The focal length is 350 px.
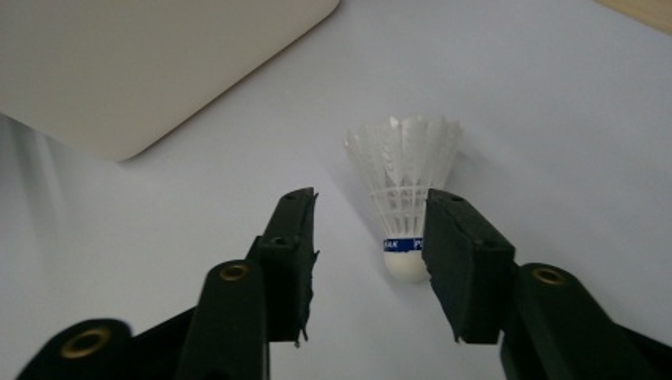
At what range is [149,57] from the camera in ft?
0.689

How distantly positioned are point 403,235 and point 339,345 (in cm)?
6.8

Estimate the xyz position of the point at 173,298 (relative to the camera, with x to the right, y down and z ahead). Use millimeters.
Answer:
(-101, 67, 214)

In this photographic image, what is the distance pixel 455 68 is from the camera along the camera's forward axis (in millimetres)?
235

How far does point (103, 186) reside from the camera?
0.872 feet

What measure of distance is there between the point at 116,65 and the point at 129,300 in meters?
0.147

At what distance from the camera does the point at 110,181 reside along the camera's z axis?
266 mm

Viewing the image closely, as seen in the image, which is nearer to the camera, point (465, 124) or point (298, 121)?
point (465, 124)

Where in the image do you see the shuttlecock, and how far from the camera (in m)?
(404, 203), 0.172 m

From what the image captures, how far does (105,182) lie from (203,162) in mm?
85

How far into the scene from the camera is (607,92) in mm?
204

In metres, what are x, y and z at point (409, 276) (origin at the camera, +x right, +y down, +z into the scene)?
(0.038, 0.043, 0.173)

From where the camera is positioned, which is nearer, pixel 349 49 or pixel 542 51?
pixel 542 51

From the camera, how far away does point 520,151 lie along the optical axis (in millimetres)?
202

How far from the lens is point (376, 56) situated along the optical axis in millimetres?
255

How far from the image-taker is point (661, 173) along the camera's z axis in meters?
0.179

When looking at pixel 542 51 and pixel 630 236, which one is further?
pixel 542 51

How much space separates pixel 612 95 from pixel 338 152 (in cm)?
16.8
